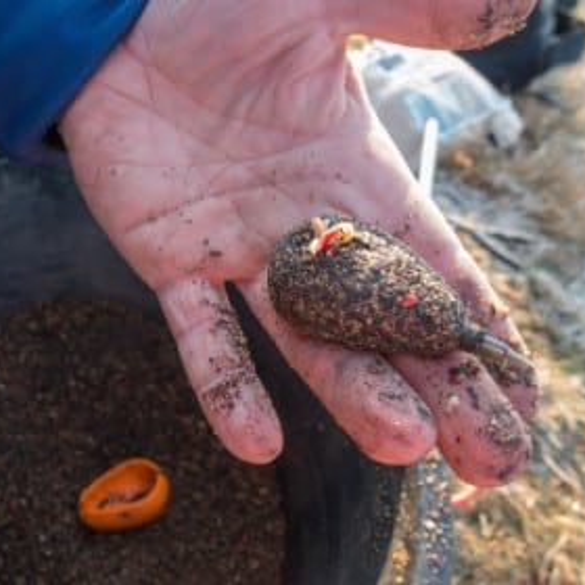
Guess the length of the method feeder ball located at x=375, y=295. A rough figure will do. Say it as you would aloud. Three inches
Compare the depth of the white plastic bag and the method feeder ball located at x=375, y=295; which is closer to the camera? The method feeder ball
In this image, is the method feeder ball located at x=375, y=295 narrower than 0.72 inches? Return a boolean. False
